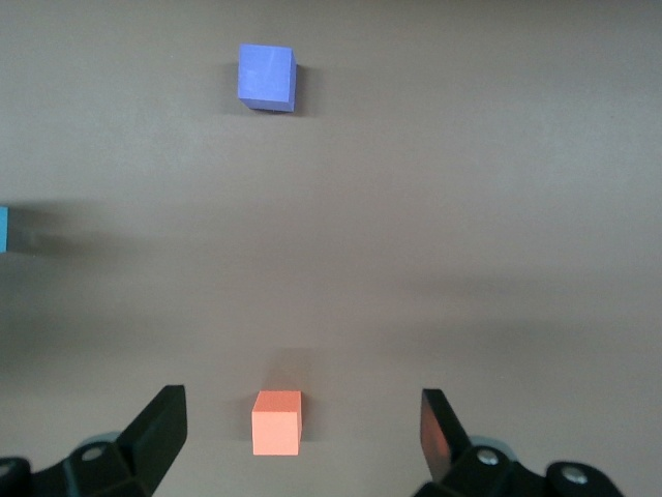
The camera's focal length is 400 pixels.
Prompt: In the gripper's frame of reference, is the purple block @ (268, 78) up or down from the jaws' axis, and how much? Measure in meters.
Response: It's 0.223 meters up in the gripper's frame.

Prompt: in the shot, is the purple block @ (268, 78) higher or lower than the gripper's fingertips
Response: The purple block @ (268, 78) is higher in the shot.

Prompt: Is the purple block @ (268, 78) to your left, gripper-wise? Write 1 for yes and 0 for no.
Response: 1

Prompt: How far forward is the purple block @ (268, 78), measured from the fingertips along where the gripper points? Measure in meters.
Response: Estimated 0.327 meters.

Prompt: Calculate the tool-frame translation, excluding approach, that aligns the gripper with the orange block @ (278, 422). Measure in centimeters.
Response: Move 5.9 centimeters left and 21.1 centimeters down.

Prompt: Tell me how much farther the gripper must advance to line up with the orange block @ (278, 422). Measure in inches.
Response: 13.5 inches more.

